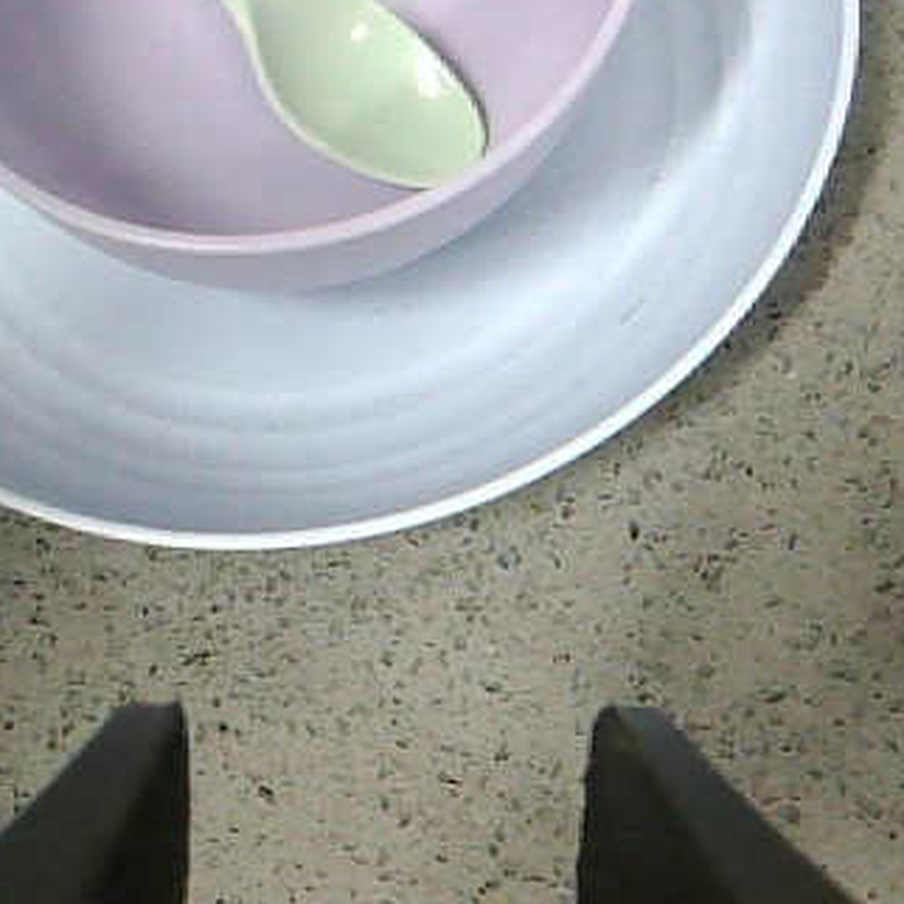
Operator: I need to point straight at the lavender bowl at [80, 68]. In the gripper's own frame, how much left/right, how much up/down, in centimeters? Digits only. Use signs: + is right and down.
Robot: (-6, -4)
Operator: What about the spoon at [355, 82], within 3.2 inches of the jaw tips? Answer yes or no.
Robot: no
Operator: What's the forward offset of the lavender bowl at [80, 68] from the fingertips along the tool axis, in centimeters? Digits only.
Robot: 18
